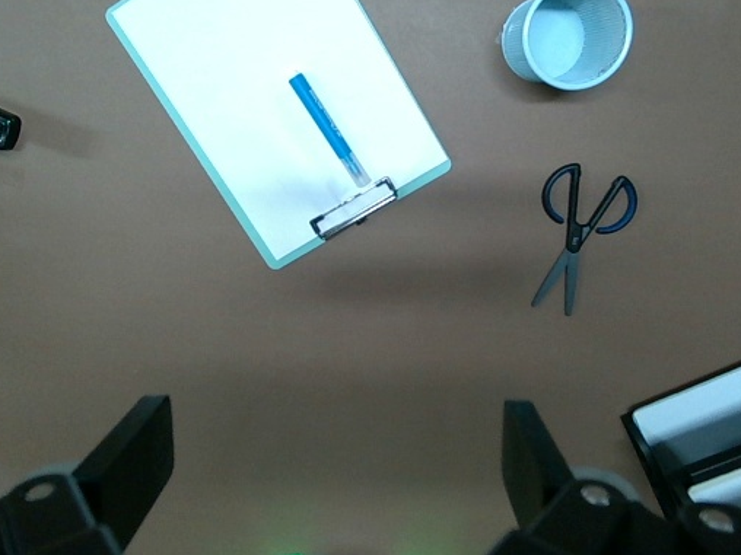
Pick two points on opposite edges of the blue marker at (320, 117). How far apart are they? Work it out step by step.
True size ≈ 12.7 cm
Endpoints: (295, 77), (364, 185)
Size in the image = √((364 − 295)² + (185 − 77)²) = 128 px
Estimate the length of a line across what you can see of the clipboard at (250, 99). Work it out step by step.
True size ≈ 22.0 cm
Endpoints: (185, 139), (372, 27)
Size in the image = √((372 − 185)² + (139 − 27)²) = 218 px
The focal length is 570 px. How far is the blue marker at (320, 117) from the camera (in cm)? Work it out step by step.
Depth = focal length × true size / size in the image = 570 × 12.7 / 128 = 56.6 cm
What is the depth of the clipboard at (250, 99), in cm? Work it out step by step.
Depth = focal length × true size / size in the image = 570 × 22.0 / 218 = 57.5 cm
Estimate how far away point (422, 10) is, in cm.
54.9
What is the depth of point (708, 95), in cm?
56.0
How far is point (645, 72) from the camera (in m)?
0.556
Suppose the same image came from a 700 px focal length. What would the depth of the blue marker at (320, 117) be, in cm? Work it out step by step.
Depth = focal length × true size / size in the image = 700 × 12.7 / 128 = 69.5 cm
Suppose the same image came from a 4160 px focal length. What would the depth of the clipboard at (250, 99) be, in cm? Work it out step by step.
Depth = focal length × true size / size in the image = 4160 × 22.0 / 218 = 419.8 cm
